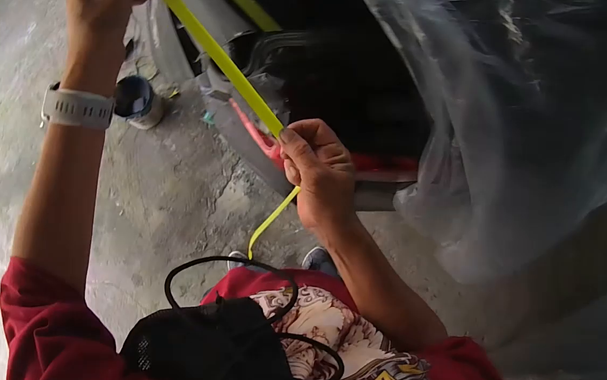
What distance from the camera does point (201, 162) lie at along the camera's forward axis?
1.47 m

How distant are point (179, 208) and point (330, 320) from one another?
1.26 meters

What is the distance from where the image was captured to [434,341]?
0.37 meters

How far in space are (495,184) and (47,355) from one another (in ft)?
2.73

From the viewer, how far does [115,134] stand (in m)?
1.45

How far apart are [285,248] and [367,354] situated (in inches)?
45.61

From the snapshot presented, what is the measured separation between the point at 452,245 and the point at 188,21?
94.6 centimetres

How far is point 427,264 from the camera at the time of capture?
1.54 m

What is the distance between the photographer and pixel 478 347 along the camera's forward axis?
0.34 metres

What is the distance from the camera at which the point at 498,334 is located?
4.271 feet

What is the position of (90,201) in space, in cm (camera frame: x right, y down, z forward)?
(-21.1, 1.1, 28.0)

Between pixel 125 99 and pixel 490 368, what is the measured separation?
1520 millimetres

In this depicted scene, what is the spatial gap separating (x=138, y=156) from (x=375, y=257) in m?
1.40

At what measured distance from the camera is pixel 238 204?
57.61 inches

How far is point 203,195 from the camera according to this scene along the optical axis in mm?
1454

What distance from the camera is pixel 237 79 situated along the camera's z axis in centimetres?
31.4

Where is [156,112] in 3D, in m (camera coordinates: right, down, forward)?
(-0.666, -0.360, 1.382)

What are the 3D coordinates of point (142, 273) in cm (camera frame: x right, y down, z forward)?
(-73.6, 38.9, 136.8)
